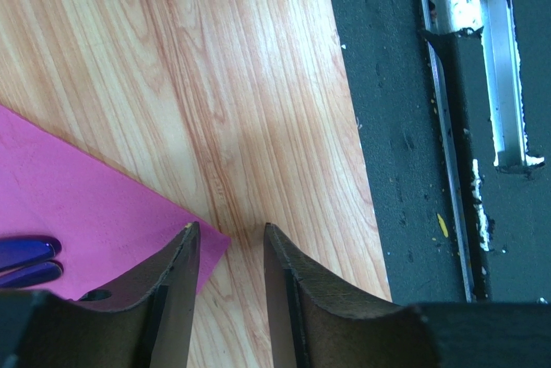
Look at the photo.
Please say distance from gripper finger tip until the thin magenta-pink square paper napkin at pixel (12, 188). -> Distance is 10.6 cm.
